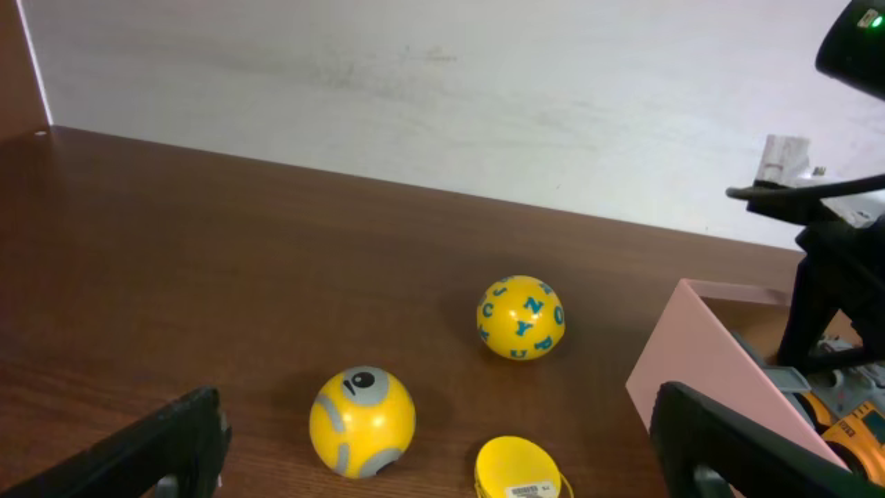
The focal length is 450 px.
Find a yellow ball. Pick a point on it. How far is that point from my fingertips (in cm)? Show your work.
Where the fingertips would meet: pixel (439, 409), depth ~ 9.5 cm
Yellow ball: pixel (364, 407), depth ~ 22.8 cm
Ahead = object depth - fingertip depth = 22.8 - 9.5 = 13.3 cm
Right of the fingertips ~ -4.0 cm
Down from the fingertips ~ 4.6 cm
Straight-line distance = sqrt(ahead**2 + right**2 + down**2) = sqrt(13.3**2 + (-4.0)**2 + 4.6**2) = 14.6 cm
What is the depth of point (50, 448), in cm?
23.9
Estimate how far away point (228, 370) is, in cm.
30.3
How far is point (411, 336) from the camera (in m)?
0.361
